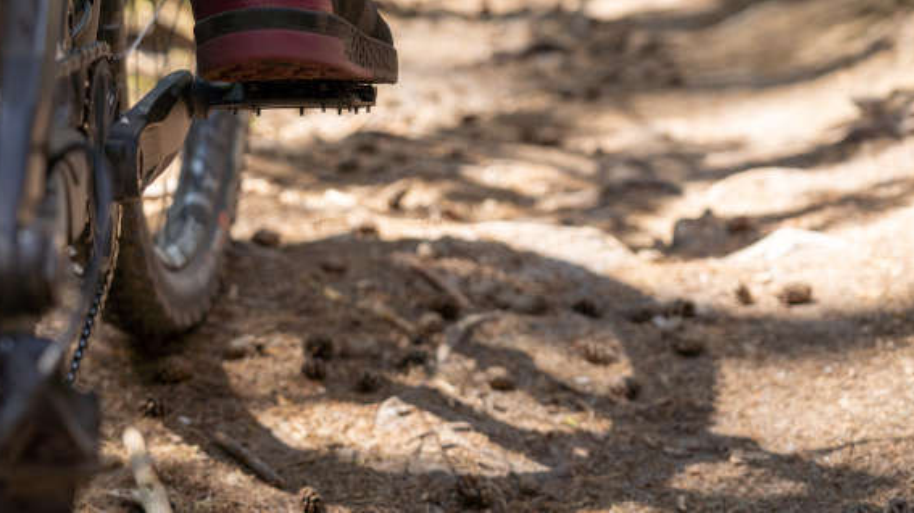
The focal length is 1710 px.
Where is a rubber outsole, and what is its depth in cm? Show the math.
Location: (289, 49)
Endpoints: (197, 41), (395, 55)
Apparent size = sqrt((395 - 197)**2 + (55 - 41)**2) = 198 px
True size ~ 10.8 cm
Distance = focal length * true size / apparent size = 1710 * 10.8 / 198 = 93.3 cm
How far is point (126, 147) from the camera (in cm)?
86.7
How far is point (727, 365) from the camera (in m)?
1.206
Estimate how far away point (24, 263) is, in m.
0.664
